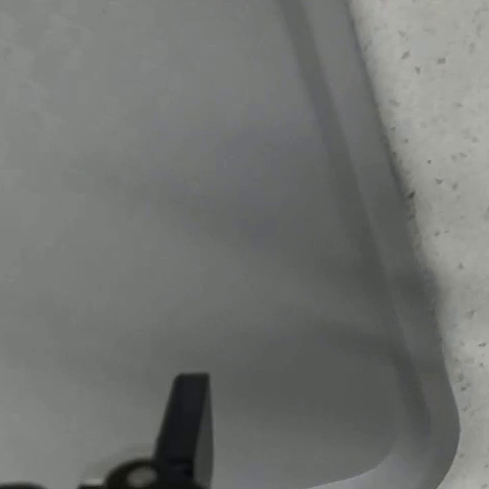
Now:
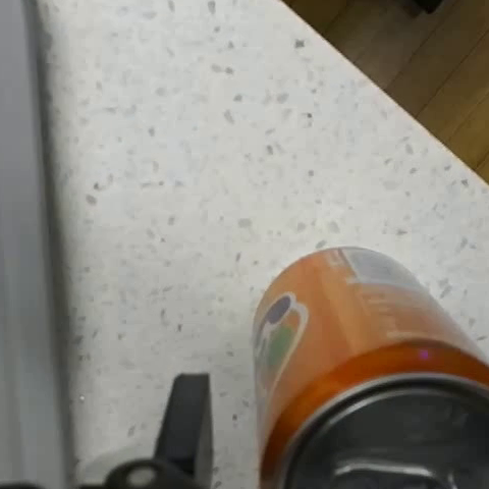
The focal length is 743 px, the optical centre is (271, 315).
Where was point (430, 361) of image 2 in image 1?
out of view
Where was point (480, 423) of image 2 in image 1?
out of view
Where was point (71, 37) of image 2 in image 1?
out of view
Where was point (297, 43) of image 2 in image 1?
out of view
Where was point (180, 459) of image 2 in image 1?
on the gripper
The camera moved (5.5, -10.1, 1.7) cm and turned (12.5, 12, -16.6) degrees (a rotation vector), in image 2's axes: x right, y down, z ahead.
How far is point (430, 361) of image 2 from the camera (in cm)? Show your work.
Same point in image 1: out of view, so can't triangulate
Estimated depth ≈ 13.5 cm
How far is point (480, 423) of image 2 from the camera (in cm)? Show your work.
Same point in image 1: out of view, so can't triangulate
Estimated depth ≈ 13.5 cm
